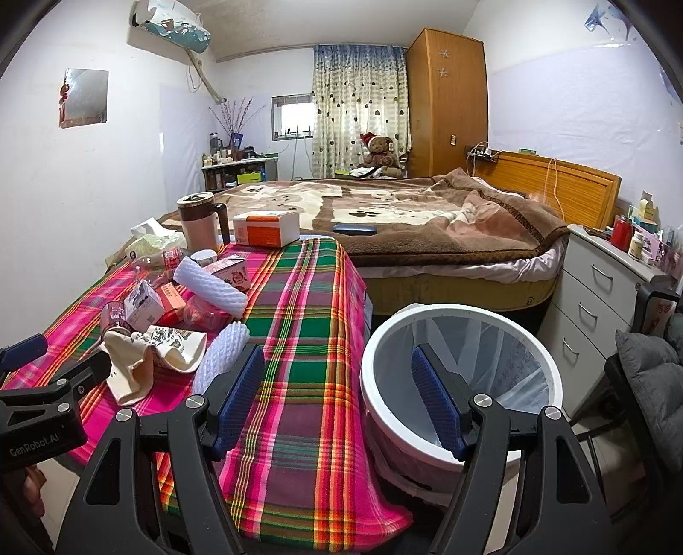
Give the 3D distance separating point x=393, y=292 and the bin at x=491, y=356. No need to be exact. Answer: 0.4 m
Am I right that the bin at x=491, y=356 is closer to the camera than point x=435, y=166, or not? Return a boolean. Answer: true
If I'm looking through this camera, how far away is point x=393, y=292? No need to be exact. Answer: 0.8 m
From where this photo was taken, how far away is point x=479, y=386? No need to be exact. Answer: 0.3 m
Please tell me the depth of point x=340, y=99 as seen from the camera. No need to be exact. Answer: 2.3 m
Camera-to-point x=400, y=86 range? No need to be exact. Answer: 2.1 m
Give me the range from the camera to point x=418, y=135. No need to be exact. Answer: 2.1 m
